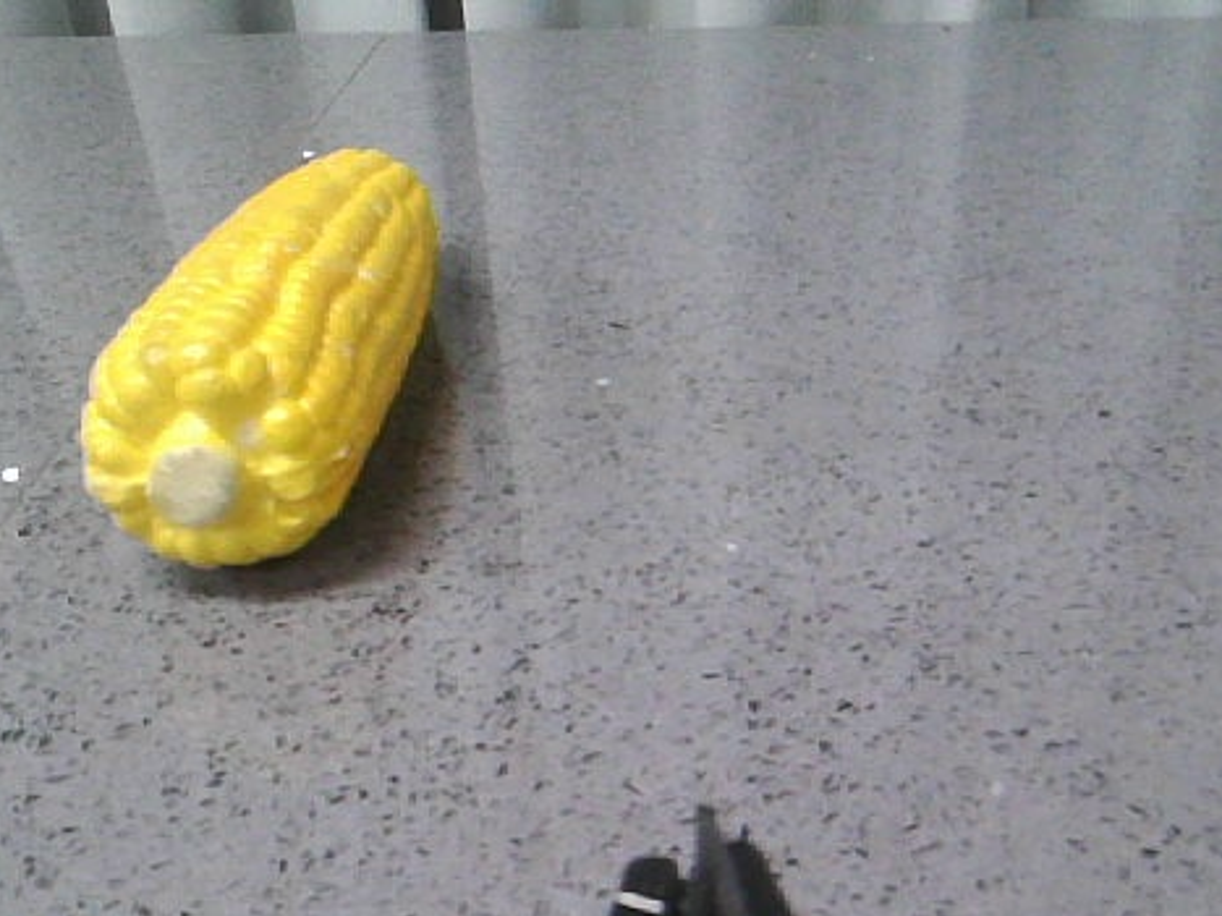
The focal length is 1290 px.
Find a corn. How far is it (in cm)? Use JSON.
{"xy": [265, 352], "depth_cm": 22.3}
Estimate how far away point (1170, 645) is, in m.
0.224
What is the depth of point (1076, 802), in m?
0.193
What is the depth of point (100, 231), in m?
0.405
